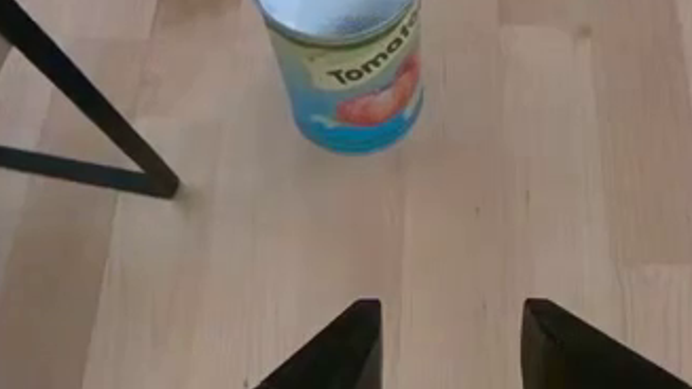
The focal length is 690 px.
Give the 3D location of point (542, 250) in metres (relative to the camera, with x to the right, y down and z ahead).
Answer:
(0.091, 0.026, 0.311)

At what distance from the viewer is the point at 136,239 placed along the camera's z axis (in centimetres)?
33.5

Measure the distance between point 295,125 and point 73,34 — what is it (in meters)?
0.141

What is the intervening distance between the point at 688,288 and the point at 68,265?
0.943 ft

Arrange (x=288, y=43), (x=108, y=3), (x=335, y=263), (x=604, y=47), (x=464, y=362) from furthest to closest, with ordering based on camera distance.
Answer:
(x=108, y=3), (x=604, y=47), (x=335, y=263), (x=464, y=362), (x=288, y=43)

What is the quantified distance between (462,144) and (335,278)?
0.297 feet

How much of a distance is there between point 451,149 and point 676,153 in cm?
10.8

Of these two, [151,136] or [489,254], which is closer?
[489,254]

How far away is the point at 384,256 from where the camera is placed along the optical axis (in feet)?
1.044

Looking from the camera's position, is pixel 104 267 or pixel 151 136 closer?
pixel 104 267

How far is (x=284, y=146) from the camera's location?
1.137 ft

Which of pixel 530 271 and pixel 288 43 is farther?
pixel 530 271

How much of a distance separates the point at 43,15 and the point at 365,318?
1.189ft

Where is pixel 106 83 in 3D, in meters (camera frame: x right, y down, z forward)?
(-0.127, -0.059, 0.373)

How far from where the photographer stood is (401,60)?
28.0 centimetres

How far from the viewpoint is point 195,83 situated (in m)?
0.366

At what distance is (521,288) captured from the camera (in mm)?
305

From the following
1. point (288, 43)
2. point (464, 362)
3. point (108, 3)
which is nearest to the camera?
point (288, 43)

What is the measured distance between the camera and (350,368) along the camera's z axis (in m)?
0.079

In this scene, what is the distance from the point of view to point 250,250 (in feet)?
1.070

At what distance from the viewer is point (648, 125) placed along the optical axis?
12.97 inches

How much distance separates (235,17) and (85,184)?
0.120 m

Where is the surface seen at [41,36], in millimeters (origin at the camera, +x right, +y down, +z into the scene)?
(-95, -49, 220)
